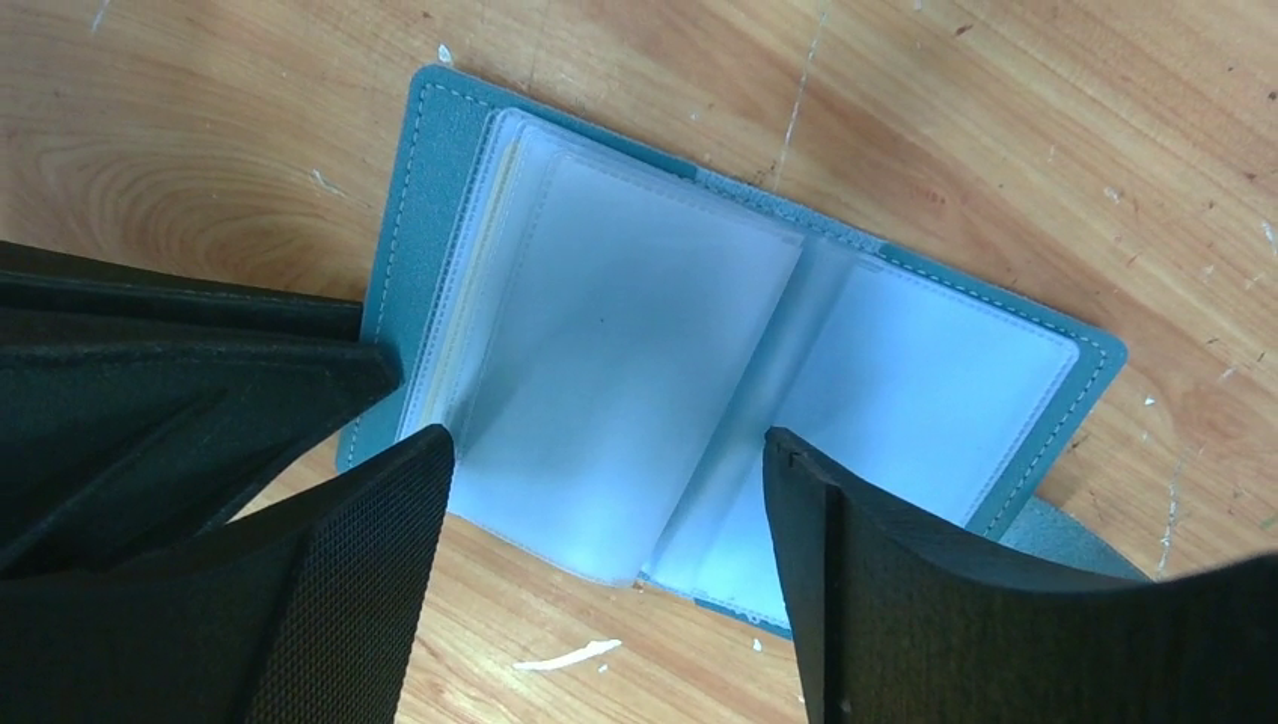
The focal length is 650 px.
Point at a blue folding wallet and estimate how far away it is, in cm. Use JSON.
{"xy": [627, 312], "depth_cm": 13.7}
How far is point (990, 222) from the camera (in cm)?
13.6
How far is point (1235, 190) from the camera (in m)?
0.130
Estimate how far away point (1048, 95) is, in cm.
12.6
